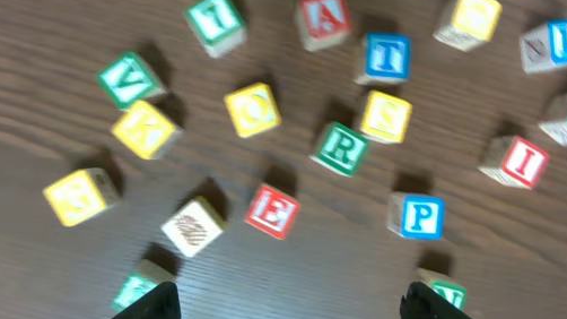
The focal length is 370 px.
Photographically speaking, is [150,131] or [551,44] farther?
[551,44]

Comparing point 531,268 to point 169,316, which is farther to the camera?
point 531,268

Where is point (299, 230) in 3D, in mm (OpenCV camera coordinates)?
(13, 56, 289)

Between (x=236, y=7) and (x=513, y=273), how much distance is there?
314 mm

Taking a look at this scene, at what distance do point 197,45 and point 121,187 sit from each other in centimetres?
12.2

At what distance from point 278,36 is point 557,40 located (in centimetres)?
20.9

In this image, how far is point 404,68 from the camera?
0.26 metres

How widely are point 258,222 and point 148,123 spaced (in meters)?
0.10

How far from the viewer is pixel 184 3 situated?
28.2cm

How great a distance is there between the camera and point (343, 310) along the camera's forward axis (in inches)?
11.53

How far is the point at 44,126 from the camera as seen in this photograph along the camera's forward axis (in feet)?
0.90

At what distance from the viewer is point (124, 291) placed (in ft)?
0.83

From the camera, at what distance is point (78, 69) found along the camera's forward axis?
277mm

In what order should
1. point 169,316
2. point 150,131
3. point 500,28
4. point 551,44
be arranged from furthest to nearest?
point 500,28 → point 551,44 → point 150,131 → point 169,316

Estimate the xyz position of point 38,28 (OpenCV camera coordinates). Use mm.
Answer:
(-181, -96, 275)

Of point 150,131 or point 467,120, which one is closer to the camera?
point 150,131

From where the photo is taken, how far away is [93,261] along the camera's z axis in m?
0.28

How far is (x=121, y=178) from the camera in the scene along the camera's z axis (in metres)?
0.28

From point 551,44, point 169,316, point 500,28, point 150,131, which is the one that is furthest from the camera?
point 500,28

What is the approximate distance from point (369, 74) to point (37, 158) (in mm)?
253

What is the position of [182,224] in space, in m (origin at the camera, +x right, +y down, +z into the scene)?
(-0.070, 0.045, 0.253)

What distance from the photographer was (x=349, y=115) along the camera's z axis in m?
0.29
